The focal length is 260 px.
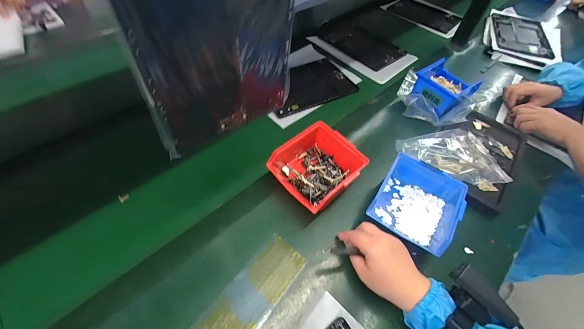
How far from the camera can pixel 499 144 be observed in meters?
0.56

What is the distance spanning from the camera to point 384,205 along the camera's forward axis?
46.5cm

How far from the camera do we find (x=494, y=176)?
19.69 inches

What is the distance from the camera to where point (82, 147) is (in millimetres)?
682

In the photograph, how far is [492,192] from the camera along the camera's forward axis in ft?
1.59

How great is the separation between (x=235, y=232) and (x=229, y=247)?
0.082 ft

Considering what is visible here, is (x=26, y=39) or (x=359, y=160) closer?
(x=359, y=160)

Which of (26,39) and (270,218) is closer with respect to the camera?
(270,218)

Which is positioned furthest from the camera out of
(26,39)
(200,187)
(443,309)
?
(26,39)

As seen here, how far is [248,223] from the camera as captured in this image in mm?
423

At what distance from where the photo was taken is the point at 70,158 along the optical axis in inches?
25.24

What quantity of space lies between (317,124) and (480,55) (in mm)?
653

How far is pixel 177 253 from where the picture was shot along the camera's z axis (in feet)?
1.22

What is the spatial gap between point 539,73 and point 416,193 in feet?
1.88

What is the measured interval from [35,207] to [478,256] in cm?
80.7

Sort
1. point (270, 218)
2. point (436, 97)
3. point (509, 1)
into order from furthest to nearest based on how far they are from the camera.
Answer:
point (509, 1) > point (436, 97) > point (270, 218)

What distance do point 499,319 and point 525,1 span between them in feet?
4.58

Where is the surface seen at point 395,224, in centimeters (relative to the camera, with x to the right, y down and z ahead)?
(17.7, 10.2, 44.3)

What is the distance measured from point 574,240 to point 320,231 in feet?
2.00

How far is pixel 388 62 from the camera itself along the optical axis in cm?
73.0

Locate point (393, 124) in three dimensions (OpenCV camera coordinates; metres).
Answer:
(0.235, -0.091, 0.596)

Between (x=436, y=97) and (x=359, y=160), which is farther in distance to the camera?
(x=436, y=97)

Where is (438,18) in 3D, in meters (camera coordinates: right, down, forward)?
(0.521, -0.520, 0.925)
